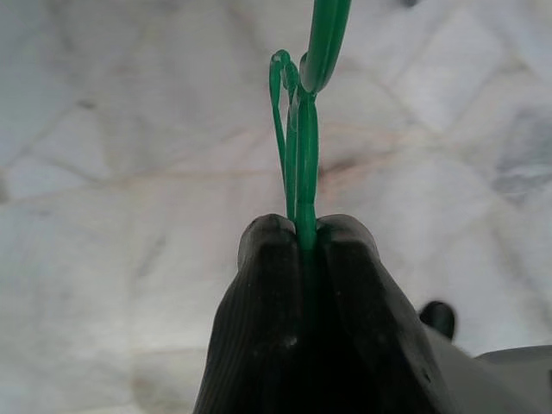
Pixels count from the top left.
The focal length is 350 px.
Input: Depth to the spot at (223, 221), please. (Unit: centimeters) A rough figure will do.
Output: about 64 cm
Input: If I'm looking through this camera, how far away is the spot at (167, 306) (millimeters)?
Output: about 621 mm
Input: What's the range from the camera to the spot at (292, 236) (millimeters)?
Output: about 77 mm
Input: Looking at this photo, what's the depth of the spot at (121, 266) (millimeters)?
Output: about 626 mm
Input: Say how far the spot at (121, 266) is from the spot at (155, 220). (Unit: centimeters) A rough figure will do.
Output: about 10 cm
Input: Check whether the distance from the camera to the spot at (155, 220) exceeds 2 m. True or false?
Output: false
